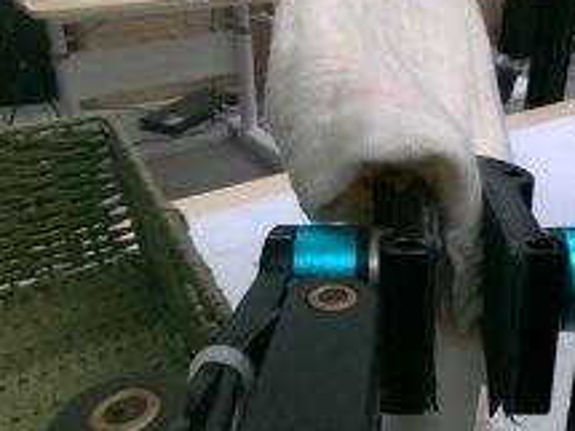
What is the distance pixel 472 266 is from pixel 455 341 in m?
0.01

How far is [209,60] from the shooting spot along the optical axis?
208.2cm

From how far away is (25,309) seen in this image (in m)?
0.42

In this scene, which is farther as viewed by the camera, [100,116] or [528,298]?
[100,116]

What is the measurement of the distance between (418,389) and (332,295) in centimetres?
2.1

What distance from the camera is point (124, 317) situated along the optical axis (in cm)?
40.7

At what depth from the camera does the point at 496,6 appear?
3.30 m

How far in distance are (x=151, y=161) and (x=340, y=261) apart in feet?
7.19

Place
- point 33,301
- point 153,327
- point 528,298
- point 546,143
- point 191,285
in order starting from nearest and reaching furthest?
point 528,298
point 191,285
point 153,327
point 33,301
point 546,143

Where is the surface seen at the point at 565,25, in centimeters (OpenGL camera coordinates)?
(75.7, 51.9, -145.6)

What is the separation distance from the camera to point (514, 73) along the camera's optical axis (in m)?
2.53

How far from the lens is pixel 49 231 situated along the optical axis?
0.42 meters

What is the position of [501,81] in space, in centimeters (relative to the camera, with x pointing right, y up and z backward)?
(98.2, 61.5, -252.4)

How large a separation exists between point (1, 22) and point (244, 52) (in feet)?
3.87

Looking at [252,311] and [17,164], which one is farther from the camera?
[17,164]

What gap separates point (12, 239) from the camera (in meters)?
0.42

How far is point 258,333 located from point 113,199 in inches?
14.86

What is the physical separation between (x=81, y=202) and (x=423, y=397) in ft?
1.24

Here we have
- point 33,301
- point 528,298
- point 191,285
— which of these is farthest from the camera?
point 33,301

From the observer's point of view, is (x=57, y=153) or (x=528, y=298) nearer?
(x=528, y=298)

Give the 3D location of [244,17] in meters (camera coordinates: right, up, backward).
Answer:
(-0.142, 0.686, -2.028)

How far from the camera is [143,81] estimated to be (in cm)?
199.2

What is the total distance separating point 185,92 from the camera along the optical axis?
263.3cm
